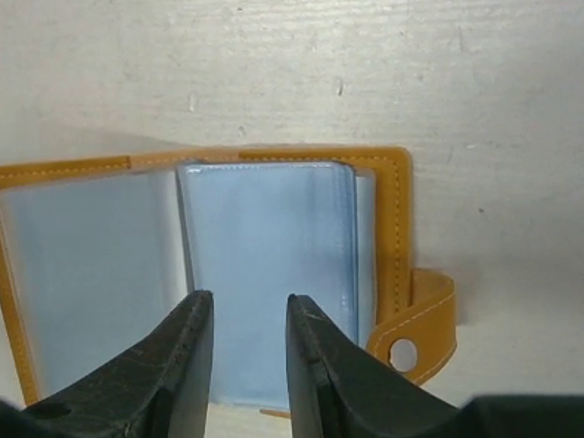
Measured in 3D, the distance from point 550,363 to point 30,143 is 214 mm.
Measured in 3D, the distance from point 205,393 to point 412,174 is 98 mm.
Measured in 3D, the distance from point 575,204 to point 449,115 is 45 mm.
